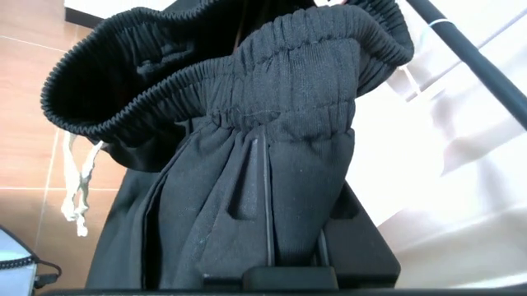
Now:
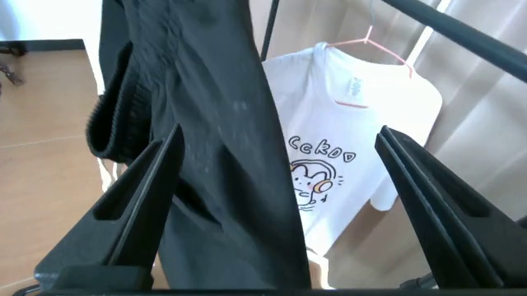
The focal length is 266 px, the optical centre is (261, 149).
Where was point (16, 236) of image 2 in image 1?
out of view
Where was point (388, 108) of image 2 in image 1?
[390, 146]
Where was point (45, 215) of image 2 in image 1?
out of view
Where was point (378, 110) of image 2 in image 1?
[380, 144]
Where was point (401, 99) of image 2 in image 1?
[405, 141]
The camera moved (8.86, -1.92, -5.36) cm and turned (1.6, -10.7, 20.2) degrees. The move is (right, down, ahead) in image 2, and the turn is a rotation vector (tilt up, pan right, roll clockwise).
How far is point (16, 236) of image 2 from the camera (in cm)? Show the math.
Match in image 1: out of view, so can't triangulate
Depth by eye ≈ 115.2 cm
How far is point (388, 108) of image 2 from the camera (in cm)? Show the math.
Match in image 1: (390, 146)
Lens distortion: small
Corrected for the turn = (390, 146) rotated by (-1.6, 10.7, -20.2) degrees = (448, 95)
Parallax in x = 448 - 388 = 60 px
Pixels from centre = 448 - 261 = 187 px
Depth = (focal length · move right - pixels from centre · move ahead) / parallax = (266 · 8.86 - 187 · (-5.36)) / 60 = (2356.76 - (-1002.32)) / 60 = 3359.08 / 60 = 56.0 cm
